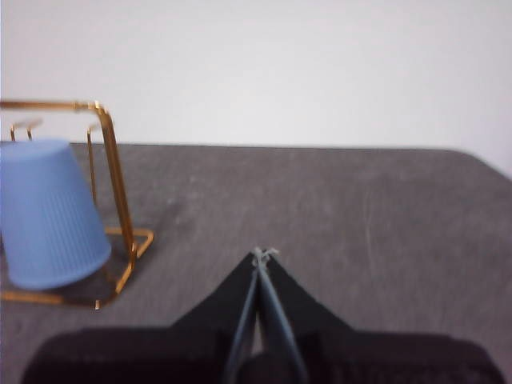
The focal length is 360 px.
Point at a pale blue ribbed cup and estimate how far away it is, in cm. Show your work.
Location: (56, 243)
Edges: (39, 140), (63, 284)
Apparent size = sqrt((63 - 39)^2 + (284 - 140)^2) = 146 px
True size: about 11.8 cm
Distance from the camera = focal length * true size / apparent size = 360 * 11.8 / 146 = 29.1 cm
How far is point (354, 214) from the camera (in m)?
0.496
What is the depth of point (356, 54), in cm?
70.2
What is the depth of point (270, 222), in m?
0.476
